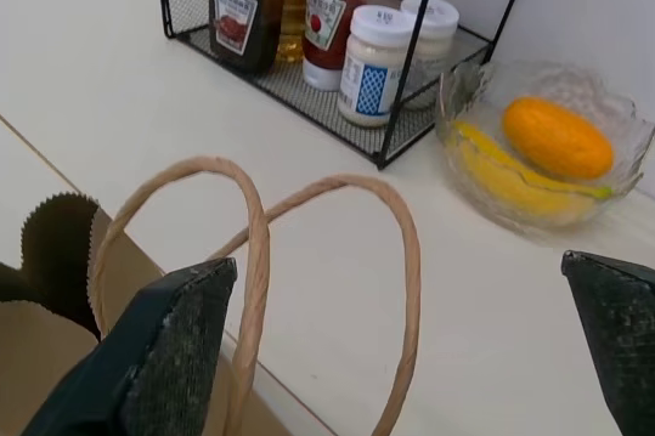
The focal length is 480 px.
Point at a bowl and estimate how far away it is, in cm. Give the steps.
Location: (510, 191)
Edges: (444, 146), (649, 146)
Size in the image = 649 − 444 = 205 px
Real size ≈ 18.7 cm
Distance from the camera = focal length × real size ÷ size in the image = 480 × 18.7 ÷ 205 = 43.8 cm
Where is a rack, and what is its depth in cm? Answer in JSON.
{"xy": [186, 12], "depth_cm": 56.5}
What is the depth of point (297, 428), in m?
0.27
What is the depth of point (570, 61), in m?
0.49
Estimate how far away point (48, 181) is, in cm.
36.3
